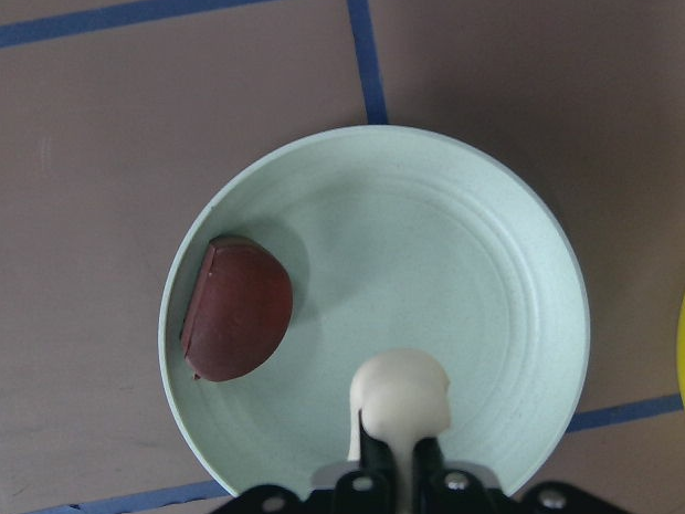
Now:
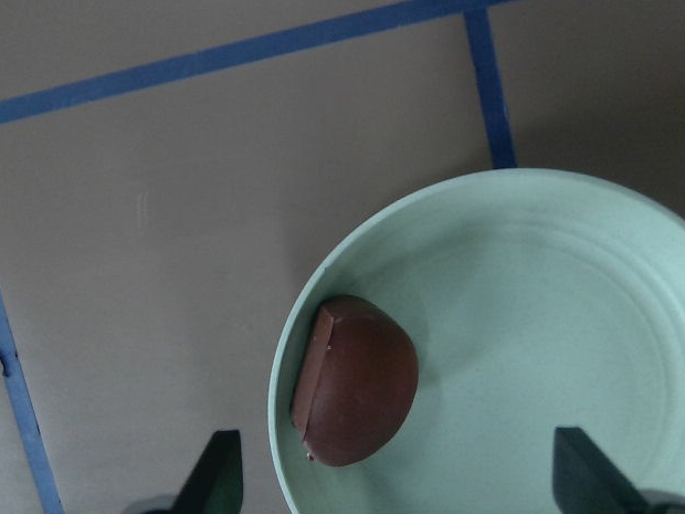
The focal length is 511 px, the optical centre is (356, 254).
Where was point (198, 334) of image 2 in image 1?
[98, 271]
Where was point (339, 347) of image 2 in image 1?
[219, 274]
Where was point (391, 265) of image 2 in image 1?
[276, 210]
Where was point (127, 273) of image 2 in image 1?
[29, 212]
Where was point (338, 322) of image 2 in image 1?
[219, 252]
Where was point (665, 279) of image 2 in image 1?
[507, 228]
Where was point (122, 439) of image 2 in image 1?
[22, 370]
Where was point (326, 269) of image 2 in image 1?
[213, 208]
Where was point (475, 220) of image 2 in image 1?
[350, 172]
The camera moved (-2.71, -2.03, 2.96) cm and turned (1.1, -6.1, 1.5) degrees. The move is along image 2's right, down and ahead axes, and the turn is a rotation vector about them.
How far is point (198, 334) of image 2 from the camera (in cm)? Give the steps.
Same point in image 1: (98, 271)
Lens distortion: small
Without the rotation = (98, 271) rotated by (-1.1, 6.1, -1.5) degrees = (163, 286)
Disparity in y = 286 - 334 = -48 px
Pixels from centre = 286 - 254 = 32 px
Depth = (focal length × move down - pixels from centre × move ahead) / disparity = (511 × (-2.03) - 32 × 2.96) / (-48) = (-1037.33 - 94.72) / (-48) = -1132.05 / (-48) = 23.6 cm
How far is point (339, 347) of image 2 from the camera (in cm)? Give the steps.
Same point in image 1: (219, 274)
Lens distortion: small
Without the rotation = (219, 274) rotated by (-1.1, 6.1, -1.5) degrees = (276, 286)
Disparity in x = 276 - 339 = -63 px
Pixels from centre = 276 - 356 = -80 px
Depth = (focal length × move right - pixels from centre × move ahead) / disparity = (511 × (-2.71) - (-80) × 2.96) / (-63) = (-1384.81 - (-236.8)) / (-63) = -1148.01 / (-63) = 18.2 cm
